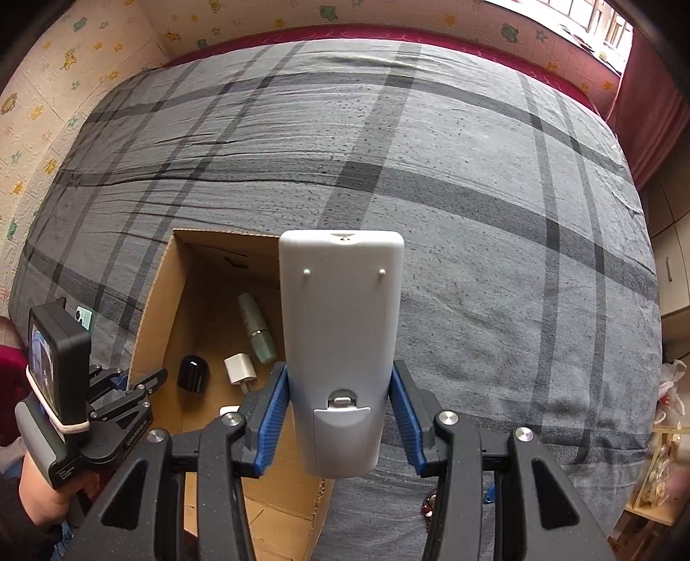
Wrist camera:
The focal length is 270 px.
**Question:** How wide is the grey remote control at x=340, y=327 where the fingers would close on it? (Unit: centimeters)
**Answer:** approx. 4.3 cm

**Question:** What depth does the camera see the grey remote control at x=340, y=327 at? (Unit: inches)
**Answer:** approx. 3.8 in

